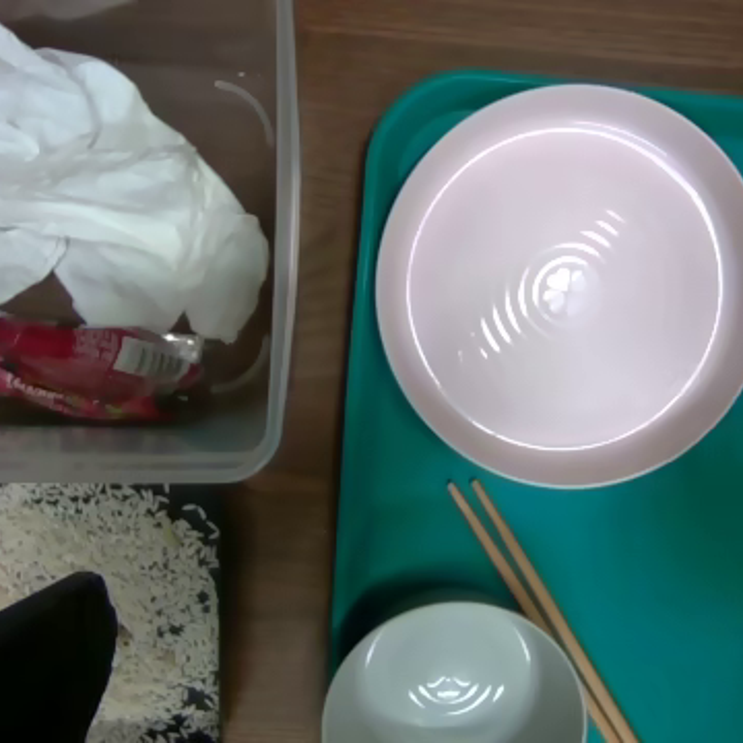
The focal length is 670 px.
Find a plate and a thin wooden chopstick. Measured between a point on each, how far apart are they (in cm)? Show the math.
Plate: at (574, 261), depth ≈ 32.6 cm
Thin wooden chopstick: at (461, 502), depth ≈ 33.5 cm
Gap in the image plane ≈ 13.1 cm
Depth gap = 33.5 - 32.6 = 0.9 cm
Distance = √(gap in the image plane² + depth gap²) = √(13.1² + 0.9²) = 13.1 cm
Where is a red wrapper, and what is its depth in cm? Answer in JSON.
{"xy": [93, 372], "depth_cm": 30.2}
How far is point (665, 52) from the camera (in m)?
0.327
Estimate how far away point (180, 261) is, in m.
0.302
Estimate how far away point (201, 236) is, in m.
0.300
